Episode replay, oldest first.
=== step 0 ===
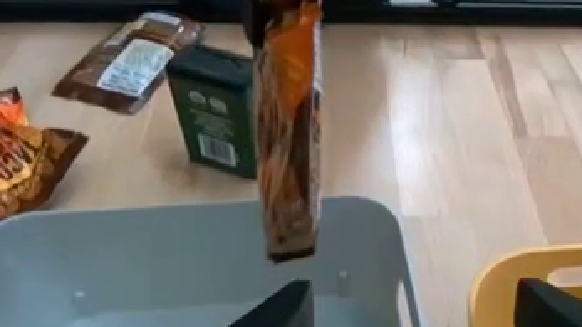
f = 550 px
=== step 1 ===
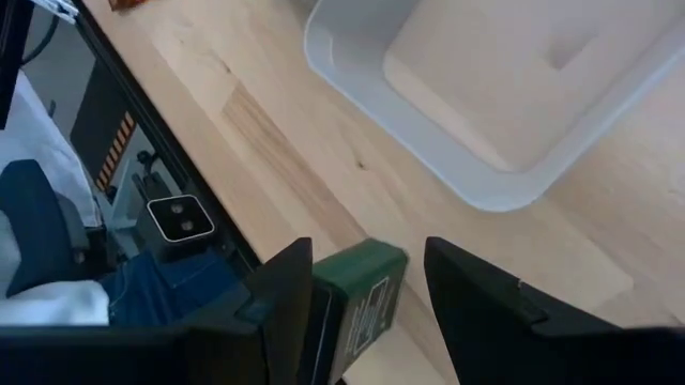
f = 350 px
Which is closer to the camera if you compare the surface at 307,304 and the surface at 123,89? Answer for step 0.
In the depth comparison of the surface at 307,304 and the surface at 123,89, the closer one is the surface at 307,304.

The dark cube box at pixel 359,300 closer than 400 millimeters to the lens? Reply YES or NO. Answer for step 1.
YES

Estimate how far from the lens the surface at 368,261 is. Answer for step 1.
The distance between the lens and the surface at 368,261 is 190 millimeters.

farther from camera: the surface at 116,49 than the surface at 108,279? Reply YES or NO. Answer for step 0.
YES

